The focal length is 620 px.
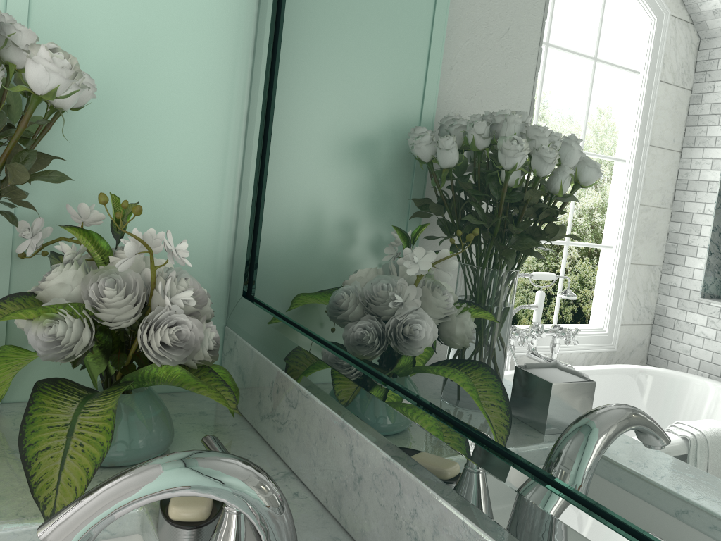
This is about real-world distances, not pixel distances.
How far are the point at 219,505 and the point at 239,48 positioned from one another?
815 mm

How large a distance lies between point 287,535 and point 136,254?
523 millimetres

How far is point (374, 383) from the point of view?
0.76 meters

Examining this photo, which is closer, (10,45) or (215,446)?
(215,446)

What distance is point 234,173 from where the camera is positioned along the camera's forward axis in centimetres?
122

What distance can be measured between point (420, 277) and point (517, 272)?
0.50ft

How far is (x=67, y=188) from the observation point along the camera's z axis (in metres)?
1.08

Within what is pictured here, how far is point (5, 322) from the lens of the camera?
3.45 feet

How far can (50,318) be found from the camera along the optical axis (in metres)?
0.82

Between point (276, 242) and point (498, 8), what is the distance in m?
0.59

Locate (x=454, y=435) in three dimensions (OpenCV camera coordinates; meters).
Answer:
(0.09, 0.19, 0.63)

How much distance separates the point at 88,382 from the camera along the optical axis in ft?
3.73

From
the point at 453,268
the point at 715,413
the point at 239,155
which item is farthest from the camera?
the point at 239,155

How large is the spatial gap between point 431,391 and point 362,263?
21cm

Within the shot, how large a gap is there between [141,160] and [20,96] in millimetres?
239

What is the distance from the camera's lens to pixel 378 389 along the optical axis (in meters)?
0.75

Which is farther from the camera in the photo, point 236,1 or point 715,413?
point 236,1

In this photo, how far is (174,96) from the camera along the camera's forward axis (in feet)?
3.75

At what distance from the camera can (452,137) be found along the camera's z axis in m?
0.68

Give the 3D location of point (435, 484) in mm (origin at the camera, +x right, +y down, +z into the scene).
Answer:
(78, 250, 648)

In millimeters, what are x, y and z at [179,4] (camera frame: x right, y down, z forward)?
(-326, -432, 1126)

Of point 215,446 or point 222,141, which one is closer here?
point 215,446

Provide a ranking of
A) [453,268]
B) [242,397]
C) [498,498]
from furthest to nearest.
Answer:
[242,397] > [453,268] > [498,498]
